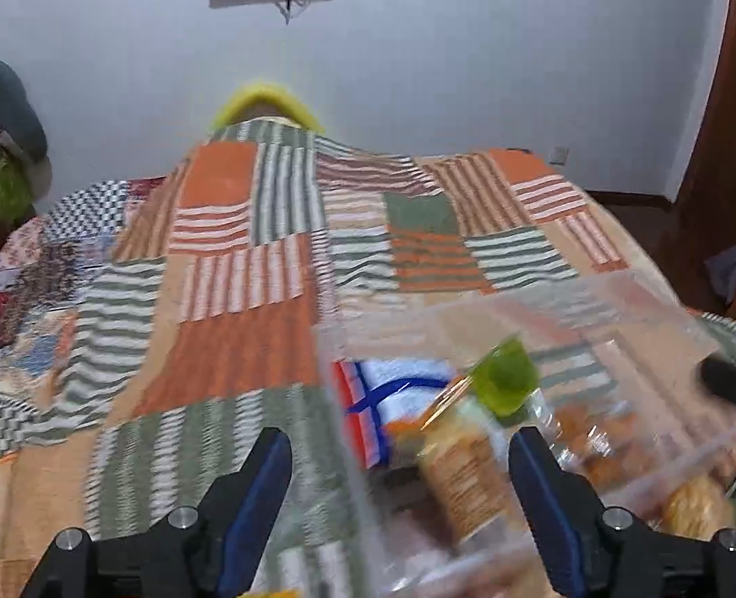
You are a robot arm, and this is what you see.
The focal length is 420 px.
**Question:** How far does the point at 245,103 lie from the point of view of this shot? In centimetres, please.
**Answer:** It's about 131.2 cm away.

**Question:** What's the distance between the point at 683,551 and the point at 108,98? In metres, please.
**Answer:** It comes to 1.676 m.

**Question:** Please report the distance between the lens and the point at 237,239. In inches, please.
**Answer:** Its depth is about 21.6 in.

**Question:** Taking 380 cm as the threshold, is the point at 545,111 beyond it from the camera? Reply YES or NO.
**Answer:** NO

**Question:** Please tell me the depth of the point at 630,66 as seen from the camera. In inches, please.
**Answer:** Close to 56.0 in.

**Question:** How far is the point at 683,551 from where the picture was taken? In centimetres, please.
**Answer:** 5.4 cm.

